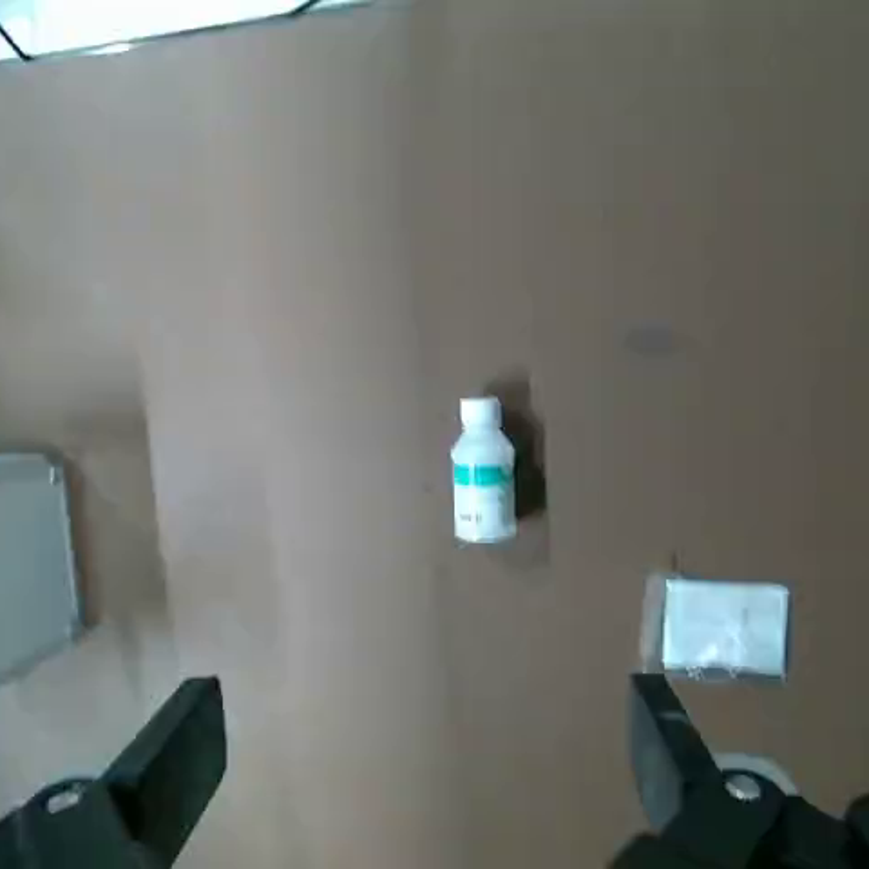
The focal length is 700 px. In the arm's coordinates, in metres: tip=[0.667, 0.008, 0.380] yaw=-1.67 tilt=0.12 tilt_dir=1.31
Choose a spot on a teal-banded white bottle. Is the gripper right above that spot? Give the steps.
Teal-banded white bottle: pixel (482, 480)
Where the gripper would land: (521, 461)
Offset right in the picture ≈ -0.024 m
Offset up in the picture ≈ -0.007 m
Picture right, in the arm's axes = (cos(yaw), sin(yaw)) = (cos(-1.67), sin(-1.67)) = (-0.099, -0.995)
Picture up, in the arm's axes = (-sin(yaw), cos(yaw)) = (0.995, -0.099)
Move = offset right × picture right + offset up × picture up = -0.024 × (-0.099, -0.995) + (-0.007) × (0.995, -0.099) = (-0.005, 0.025) m
Target = tip + move = (0.667, 0.008) + (-0.005, 0.025) = (0.662, 0.033) m
Length of the move = √((-0.005)² + 0.025²) = 0.025 m
Lined up (within 0.02 m)? 0.025 ≥ 0.02, so no
